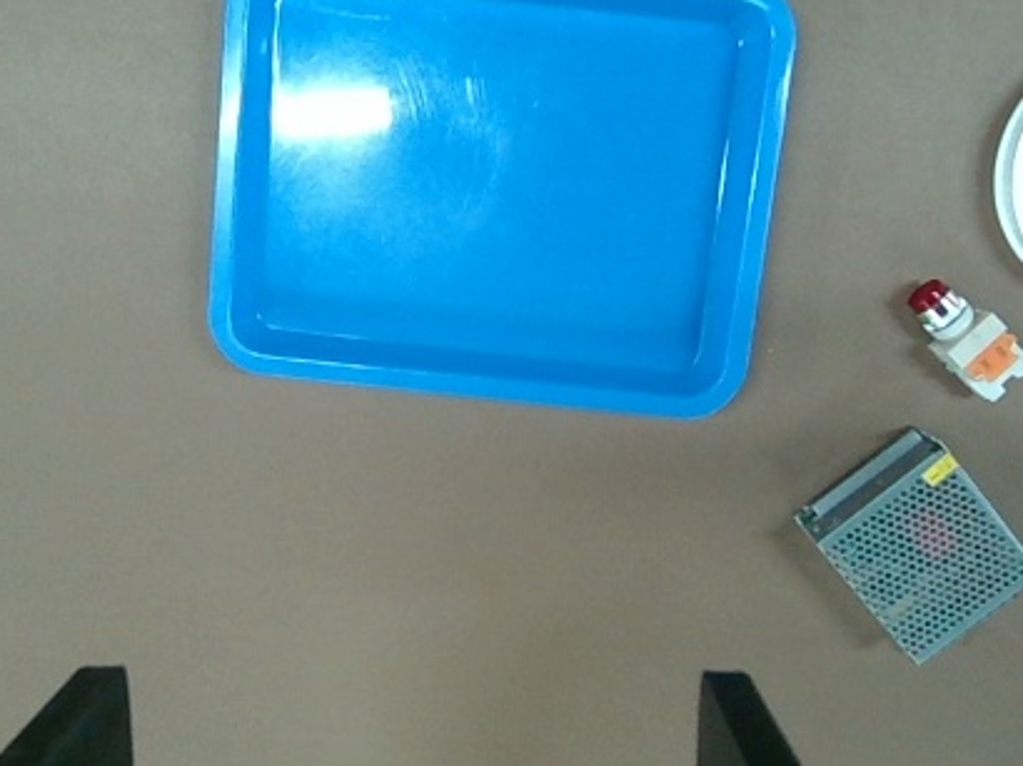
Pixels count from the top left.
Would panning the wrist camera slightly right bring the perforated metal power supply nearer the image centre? yes
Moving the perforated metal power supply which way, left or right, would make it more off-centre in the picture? right
